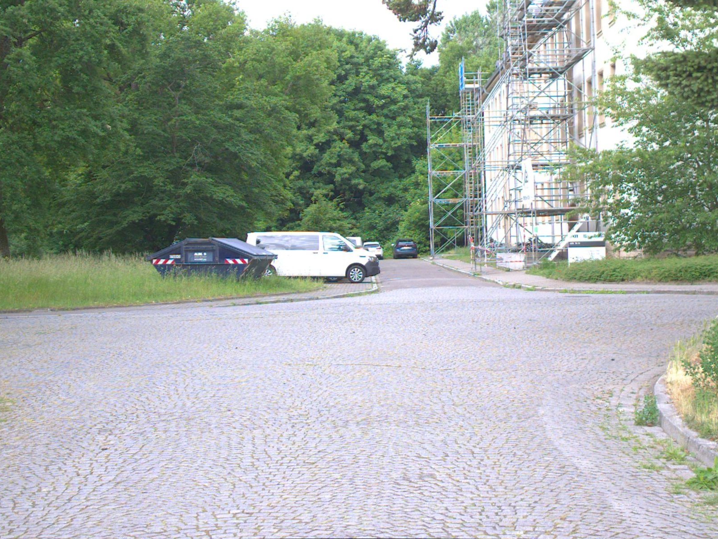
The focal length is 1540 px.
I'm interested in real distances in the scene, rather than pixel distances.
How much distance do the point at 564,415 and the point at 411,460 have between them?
310 cm

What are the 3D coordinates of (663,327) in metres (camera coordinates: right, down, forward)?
(5.06, 0.96, 25.49)

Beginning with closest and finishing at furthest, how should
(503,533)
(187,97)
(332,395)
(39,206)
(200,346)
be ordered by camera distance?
(503,533)
(332,395)
(200,346)
(39,206)
(187,97)

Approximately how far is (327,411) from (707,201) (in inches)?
1463

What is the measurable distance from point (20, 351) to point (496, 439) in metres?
14.3

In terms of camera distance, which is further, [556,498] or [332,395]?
[332,395]

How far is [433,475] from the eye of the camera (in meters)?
10.4

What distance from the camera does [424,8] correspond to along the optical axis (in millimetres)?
21467

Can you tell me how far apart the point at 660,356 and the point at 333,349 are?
465 centimetres

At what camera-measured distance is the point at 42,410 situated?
1550cm

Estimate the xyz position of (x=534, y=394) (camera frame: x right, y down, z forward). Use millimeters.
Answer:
(1743, 1232, 15300)

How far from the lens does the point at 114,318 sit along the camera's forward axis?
33.4 meters

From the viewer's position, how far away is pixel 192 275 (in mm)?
45138

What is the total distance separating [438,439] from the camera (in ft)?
40.0

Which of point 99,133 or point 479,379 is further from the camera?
point 99,133

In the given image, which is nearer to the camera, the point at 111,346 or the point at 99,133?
the point at 111,346

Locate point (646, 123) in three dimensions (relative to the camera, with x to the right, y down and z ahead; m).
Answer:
(9.95, -5.00, 53.22)

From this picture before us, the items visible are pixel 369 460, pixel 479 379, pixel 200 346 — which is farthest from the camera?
pixel 200 346

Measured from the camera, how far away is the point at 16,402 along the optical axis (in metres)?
16.4

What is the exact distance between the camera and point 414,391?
1566 cm

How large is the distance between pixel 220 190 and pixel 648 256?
30.0m

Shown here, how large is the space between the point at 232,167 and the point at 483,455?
227 ft

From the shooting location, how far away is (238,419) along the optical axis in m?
13.8
